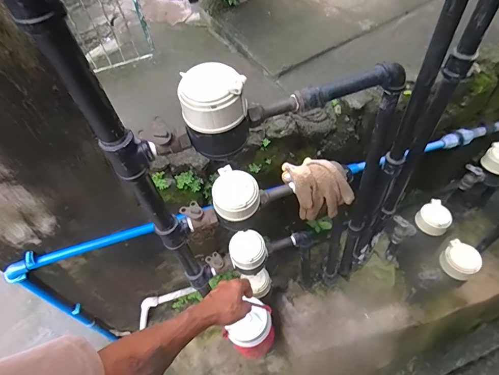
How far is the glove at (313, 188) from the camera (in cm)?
69.5
